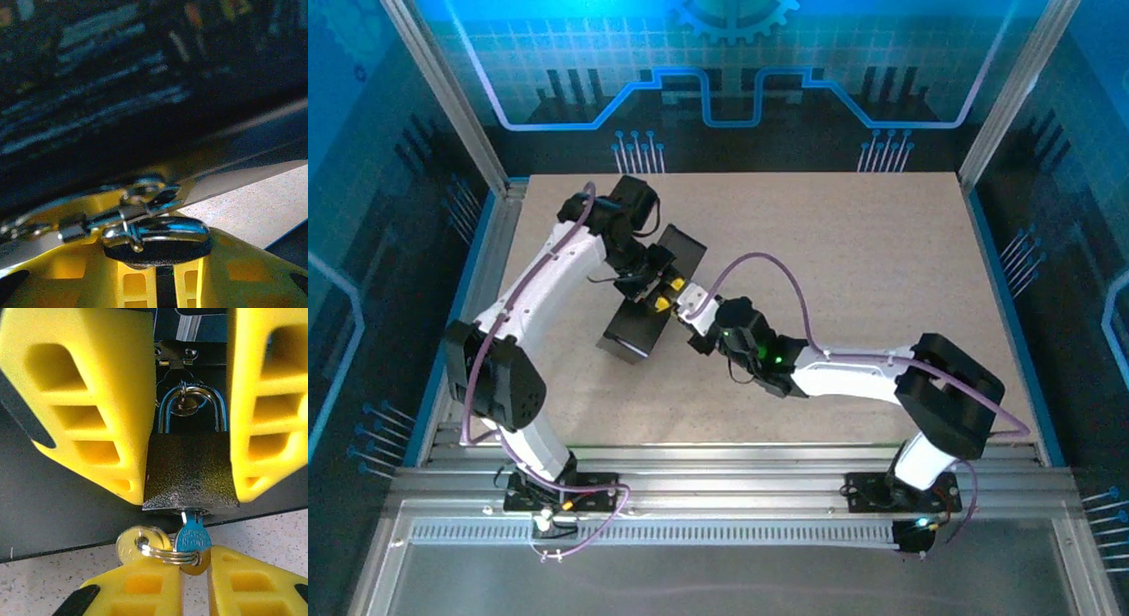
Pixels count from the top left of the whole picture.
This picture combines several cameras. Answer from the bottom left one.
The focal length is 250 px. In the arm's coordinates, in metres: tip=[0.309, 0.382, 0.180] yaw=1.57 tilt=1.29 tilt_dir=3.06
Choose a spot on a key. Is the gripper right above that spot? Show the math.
Key: at (192, 539)
Where the gripper would land: (195, 557)
Gap right in the picture ~ -0.005 m
Gap up in the picture ~ -0.001 m
Picture right, in the arm's axes = (cos(yaw), sin(yaw)) = (cos(1.57), sin(1.57)) = (0.001, 1.000)
Picture up, in the arm's axes = (-sin(yaw), cos(yaw)) = (-1.000, 0.001)
Move = gap right * picture right + gap up * picture up = -0.005 * (0.001, 1.000) + (-0.001) * (-1.000, 0.001) = (0.001, -0.005) m
New position = tip + move = (0.309, 0.382) + (0.001, -0.005) = (0.310, 0.377) m
Length of the move = sqrt(0.001**2 + (-0.005)**2) = 0.005 m
Lined up (within 0.02 m)? 0.005 < 0.02, so yes
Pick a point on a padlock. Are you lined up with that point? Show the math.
Padlock: at (187, 469)
Where the gripper would land: (195, 557)
Gap right in the picture ~ -0.010 m
Gap up in the picture ~ 0.014 m
Picture right, in the arm's axes = (cos(yaw), sin(yaw)) = (cos(1.57), sin(1.57)) = (0.001, 1.000)
Picture up, in the arm's axes = (-sin(yaw), cos(yaw)) = (-1.000, 0.001)
Move = gap right * picture right + gap up * picture up = -0.010 * (0.001, 1.000) + 0.014 * (-1.000, 0.001) = (-0.014, -0.010) m
New position = tip + move = (0.309, 0.382) + (-0.014, -0.010) = (0.295, 0.372) m
Length of the move = sqrt((-0.014)**2 + (-0.010)**2) = 0.017 m
Lined up (within 0.02 m)? 0.017 < 0.02, so yes
